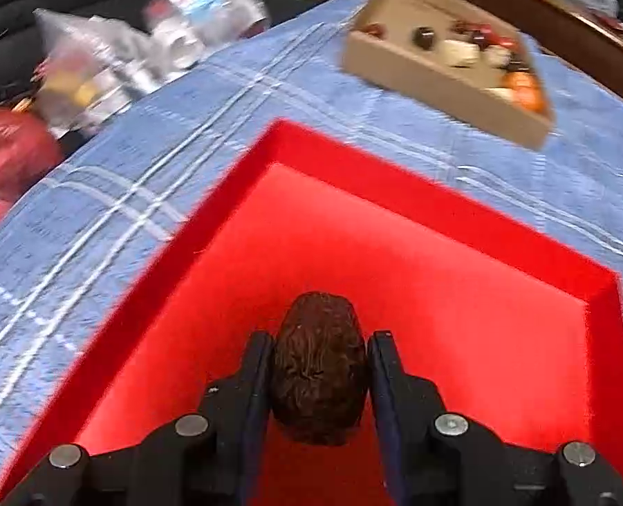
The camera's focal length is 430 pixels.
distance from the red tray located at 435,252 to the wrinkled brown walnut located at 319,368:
0.154 m
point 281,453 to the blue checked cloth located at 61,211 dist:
0.154 m
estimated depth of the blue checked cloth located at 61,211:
0.187 m
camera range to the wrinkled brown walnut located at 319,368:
0.102 m
